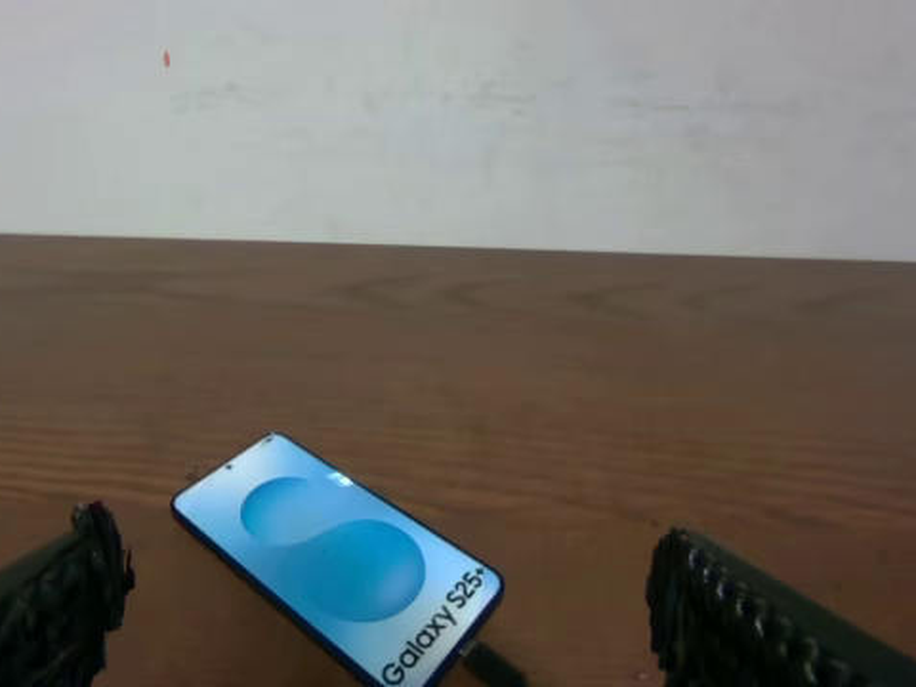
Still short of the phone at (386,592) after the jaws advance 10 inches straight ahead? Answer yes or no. no
